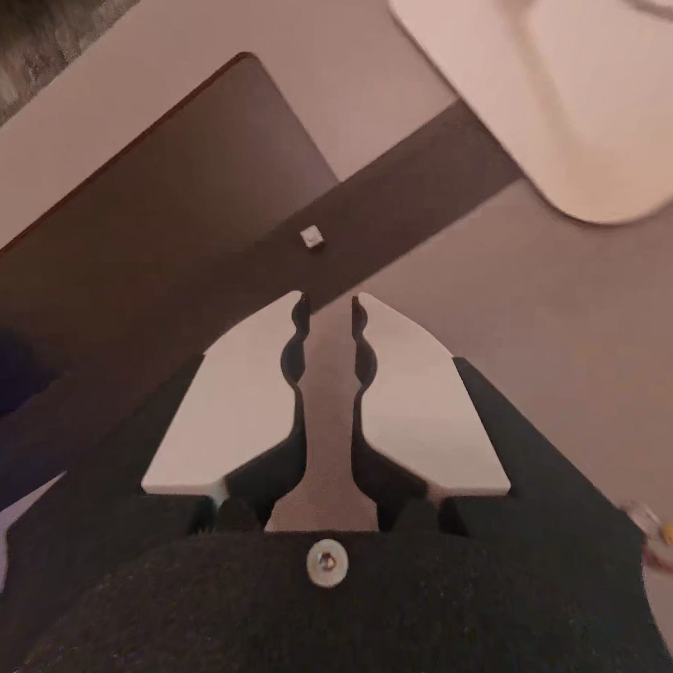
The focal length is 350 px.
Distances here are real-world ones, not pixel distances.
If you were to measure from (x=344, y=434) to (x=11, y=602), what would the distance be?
0.457 ft

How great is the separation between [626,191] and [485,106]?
0.232 feet

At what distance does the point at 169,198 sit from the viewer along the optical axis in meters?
0.189

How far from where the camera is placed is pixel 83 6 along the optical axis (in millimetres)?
995

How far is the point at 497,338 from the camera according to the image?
164 mm

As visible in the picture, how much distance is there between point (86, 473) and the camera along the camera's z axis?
0.212ft

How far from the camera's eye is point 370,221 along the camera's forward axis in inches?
6.74

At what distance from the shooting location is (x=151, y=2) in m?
0.185

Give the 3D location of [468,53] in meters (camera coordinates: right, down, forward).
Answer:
(0.061, -0.130, 0.155)

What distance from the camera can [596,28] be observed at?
14.5 centimetres

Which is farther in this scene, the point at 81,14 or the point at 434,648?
the point at 81,14

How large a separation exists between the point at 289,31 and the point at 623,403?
240 mm

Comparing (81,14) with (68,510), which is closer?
(68,510)

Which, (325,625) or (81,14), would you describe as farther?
(81,14)

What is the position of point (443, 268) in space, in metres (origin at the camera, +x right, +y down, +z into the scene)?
(0.051, -0.033, 0.166)

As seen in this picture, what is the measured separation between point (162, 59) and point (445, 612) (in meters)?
0.259

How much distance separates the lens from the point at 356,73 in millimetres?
168

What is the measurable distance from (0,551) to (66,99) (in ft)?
0.909

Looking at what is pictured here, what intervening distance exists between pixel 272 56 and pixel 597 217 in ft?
0.577

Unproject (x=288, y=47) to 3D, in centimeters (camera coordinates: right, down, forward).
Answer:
(-2.5, -15.0, 17.3)

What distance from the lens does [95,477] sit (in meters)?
0.064
